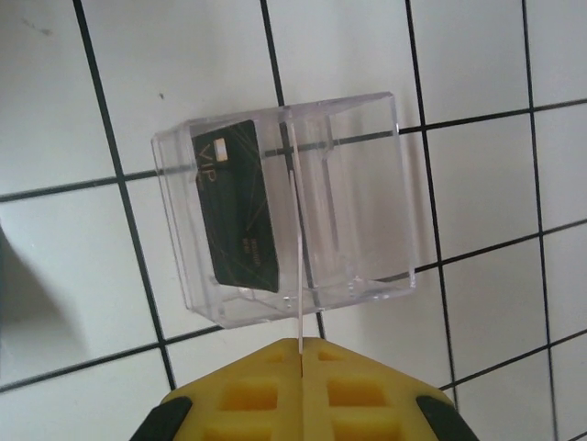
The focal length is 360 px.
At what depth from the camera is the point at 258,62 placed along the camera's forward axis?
217 mm

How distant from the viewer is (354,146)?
0.788ft

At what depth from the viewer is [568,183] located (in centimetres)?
29.9

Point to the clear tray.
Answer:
[367,184]

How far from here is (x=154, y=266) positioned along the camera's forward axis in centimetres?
21.1

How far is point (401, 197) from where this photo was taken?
10.02 inches

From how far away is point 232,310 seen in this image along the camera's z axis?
0.720 feet

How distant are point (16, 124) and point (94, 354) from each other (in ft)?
0.429

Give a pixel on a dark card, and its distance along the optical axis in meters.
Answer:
(237,207), 0.186 meters

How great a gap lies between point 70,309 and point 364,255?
0.183 metres

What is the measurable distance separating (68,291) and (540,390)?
14.73 inches

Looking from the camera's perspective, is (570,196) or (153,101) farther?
(570,196)

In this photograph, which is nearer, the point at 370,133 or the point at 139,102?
the point at 139,102

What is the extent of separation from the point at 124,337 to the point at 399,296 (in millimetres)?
182

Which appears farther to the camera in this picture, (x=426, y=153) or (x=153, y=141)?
(x=426, y=153)

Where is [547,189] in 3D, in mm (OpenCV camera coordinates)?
(207, -28, 293)

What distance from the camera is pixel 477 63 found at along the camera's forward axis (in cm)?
26.2

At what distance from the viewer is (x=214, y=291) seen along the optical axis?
0.719 ft

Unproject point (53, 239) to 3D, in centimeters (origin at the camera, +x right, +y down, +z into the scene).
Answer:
(-13.0, 0.8, 19.5)
